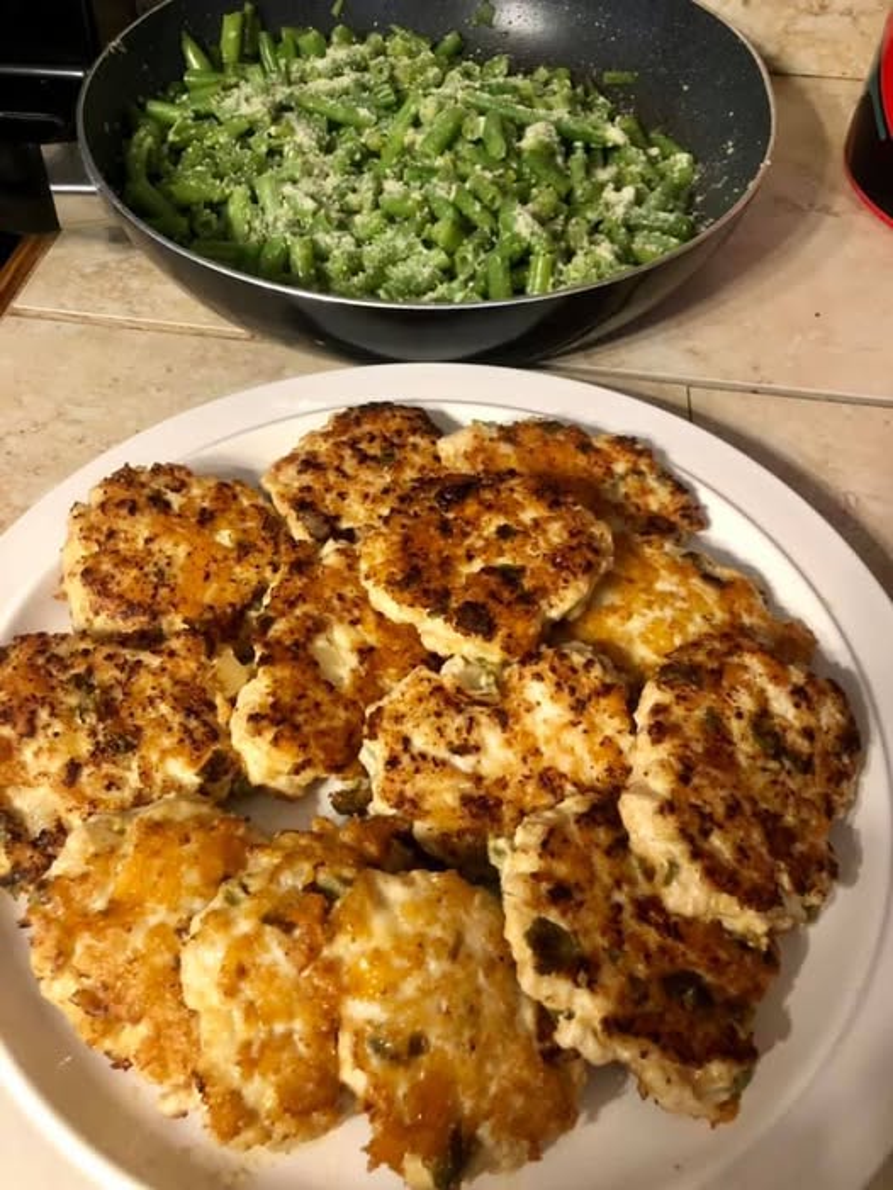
<question>Range to the chicken fritter at <275, 982> in inches? Leave out the unit.</question>
<answer>16.3</answer>
